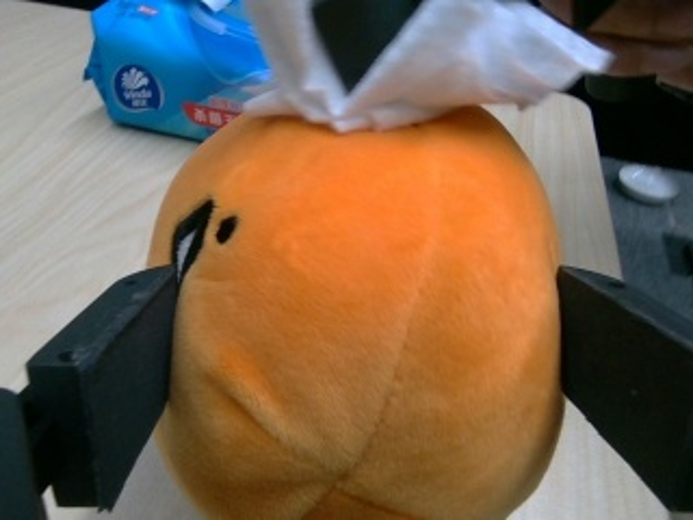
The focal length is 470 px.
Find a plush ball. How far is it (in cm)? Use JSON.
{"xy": [373, 315], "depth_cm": 6.9}
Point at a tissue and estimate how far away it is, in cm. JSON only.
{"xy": [427, 55], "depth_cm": 8.9}
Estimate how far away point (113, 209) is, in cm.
24.7
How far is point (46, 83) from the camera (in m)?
0.35
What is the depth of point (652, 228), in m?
1.33
